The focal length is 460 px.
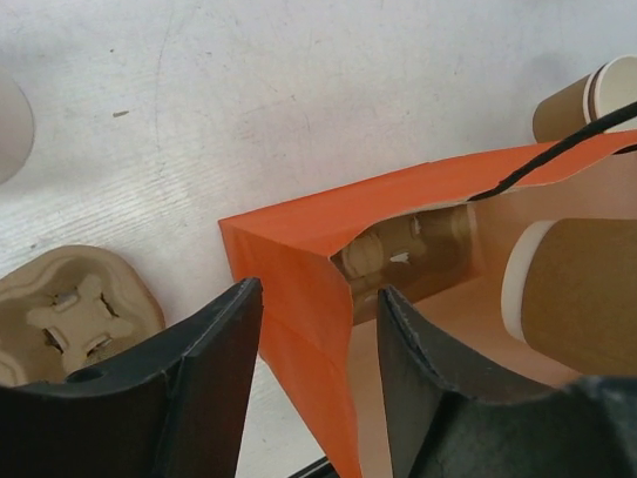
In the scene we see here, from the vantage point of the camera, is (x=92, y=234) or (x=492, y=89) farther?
(x=492, y=89)

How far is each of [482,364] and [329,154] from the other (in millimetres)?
362

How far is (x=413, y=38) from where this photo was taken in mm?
455

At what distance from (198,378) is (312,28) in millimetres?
404

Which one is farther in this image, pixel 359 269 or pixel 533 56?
pixel 533 56

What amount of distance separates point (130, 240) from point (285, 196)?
135mm

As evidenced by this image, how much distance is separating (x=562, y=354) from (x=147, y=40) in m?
0.379

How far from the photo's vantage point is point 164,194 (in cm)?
38.7

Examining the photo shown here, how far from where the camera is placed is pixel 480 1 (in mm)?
478

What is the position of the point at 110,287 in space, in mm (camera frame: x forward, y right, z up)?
(323, -144, -33)

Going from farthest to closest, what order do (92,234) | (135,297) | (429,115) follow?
(429,115), (92,234), (135,297)

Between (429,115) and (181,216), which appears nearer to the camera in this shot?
(181,216)

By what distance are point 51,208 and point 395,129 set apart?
0.308 m

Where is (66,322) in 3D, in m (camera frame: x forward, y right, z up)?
(0.346, -0.187, -0.062)

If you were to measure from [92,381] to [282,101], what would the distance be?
375 mm

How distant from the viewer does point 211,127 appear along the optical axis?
1.309ft

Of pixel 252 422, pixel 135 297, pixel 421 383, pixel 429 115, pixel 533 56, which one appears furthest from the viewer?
pixel 533 56

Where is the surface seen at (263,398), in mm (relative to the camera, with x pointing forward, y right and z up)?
(408, -49, -141)

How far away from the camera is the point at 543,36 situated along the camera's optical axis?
0.501 m

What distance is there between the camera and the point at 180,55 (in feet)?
1.288

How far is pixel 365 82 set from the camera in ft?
1.443

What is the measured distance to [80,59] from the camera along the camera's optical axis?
1.216 ft

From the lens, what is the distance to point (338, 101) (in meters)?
0.432
